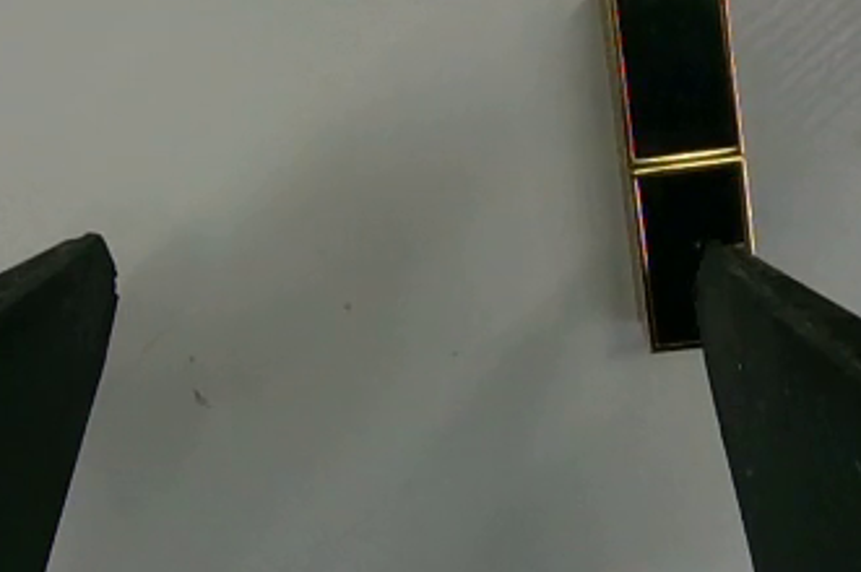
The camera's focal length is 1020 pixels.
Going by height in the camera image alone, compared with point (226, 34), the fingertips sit lower.
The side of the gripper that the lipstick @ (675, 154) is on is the right.
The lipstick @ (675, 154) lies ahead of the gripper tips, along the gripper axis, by 4 centimetres.
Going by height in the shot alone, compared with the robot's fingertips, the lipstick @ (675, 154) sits higher.
